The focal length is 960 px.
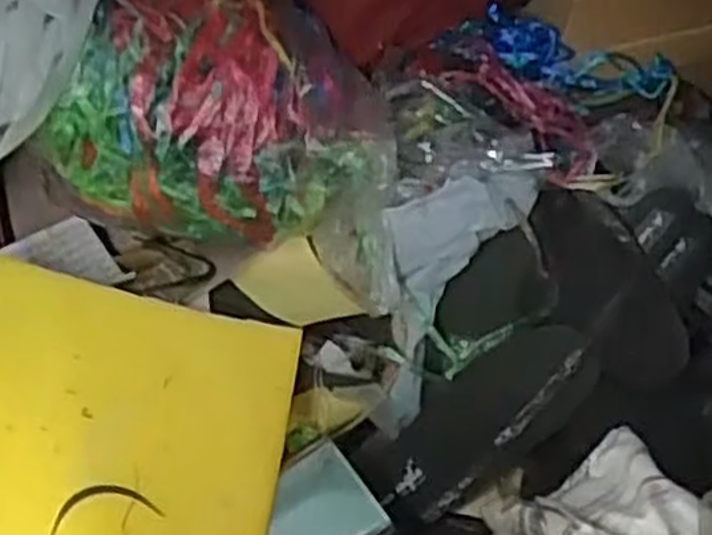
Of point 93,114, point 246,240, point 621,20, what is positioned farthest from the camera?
point 621,20

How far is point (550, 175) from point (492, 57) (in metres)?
0.12

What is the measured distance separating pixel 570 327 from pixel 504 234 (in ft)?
0.37

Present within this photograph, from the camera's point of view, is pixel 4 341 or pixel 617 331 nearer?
pixel 4 341

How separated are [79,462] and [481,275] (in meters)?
0.40

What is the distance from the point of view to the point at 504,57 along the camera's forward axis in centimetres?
92.1

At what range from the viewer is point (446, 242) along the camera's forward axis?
876 millimetres

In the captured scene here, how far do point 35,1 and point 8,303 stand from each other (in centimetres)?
23.8

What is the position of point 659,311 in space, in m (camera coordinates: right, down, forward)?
(0.279, 0.040, 0.889)

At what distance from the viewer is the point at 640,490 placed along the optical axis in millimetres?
411

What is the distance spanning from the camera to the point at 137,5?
0.74 m

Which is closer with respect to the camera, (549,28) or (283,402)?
(283,402)

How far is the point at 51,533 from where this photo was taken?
26.97 inches

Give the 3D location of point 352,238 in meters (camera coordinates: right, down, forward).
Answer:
(-0.003, -0.026, 0.852)

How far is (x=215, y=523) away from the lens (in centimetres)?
71.4

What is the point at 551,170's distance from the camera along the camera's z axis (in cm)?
91.6

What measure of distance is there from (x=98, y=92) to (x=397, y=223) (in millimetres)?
284

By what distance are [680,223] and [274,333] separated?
0.41 metres

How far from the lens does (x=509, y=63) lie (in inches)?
36.38

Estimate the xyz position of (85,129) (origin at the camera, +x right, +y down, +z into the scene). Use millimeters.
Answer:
(-210, -107, 741)

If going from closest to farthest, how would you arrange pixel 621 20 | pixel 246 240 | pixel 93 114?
pixel 93 114 → pixel 246 240 → pixel 621 20

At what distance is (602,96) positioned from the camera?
38.30 inches

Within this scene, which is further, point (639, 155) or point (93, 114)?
point (639, 155)
